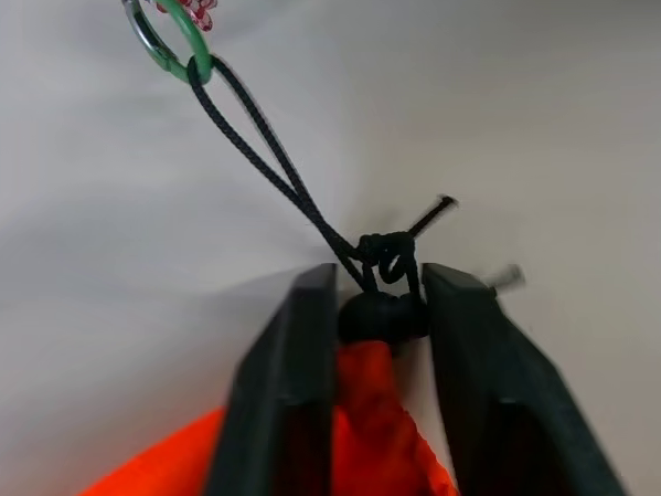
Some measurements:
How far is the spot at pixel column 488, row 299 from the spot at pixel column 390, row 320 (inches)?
roughly 1.0 inches
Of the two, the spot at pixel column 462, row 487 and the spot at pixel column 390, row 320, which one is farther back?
the spot at pixel column 390, row 320
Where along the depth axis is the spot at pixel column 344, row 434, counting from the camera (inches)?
roughly 3.4 inches
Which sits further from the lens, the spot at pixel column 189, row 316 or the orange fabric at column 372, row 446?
the spot at pixel column 189, row 316
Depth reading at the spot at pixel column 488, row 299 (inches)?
roughly 3.0 inches
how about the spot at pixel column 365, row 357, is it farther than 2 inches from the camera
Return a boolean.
true
